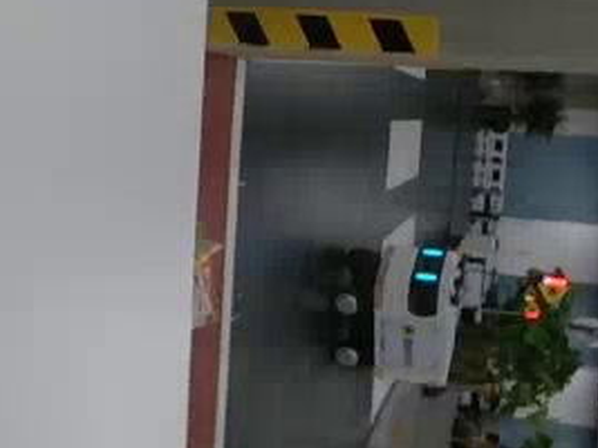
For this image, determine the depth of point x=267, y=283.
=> around 12.8 feet
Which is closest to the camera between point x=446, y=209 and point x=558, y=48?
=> point x=558, y=48
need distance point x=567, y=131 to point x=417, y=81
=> around 10.7 feet
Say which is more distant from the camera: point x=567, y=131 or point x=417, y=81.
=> point x=567, y=131
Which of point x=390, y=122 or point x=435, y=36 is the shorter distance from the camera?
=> point x=435, y=36
